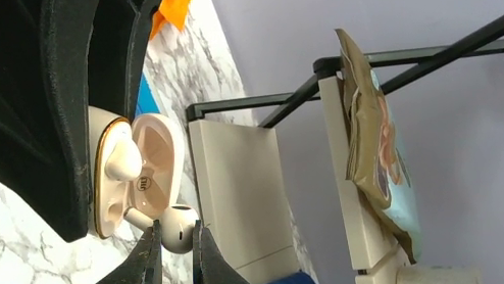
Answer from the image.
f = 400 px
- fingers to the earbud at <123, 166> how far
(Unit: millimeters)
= 32
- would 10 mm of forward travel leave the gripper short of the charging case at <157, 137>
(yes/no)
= Yes
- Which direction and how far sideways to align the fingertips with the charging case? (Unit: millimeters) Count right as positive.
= -8
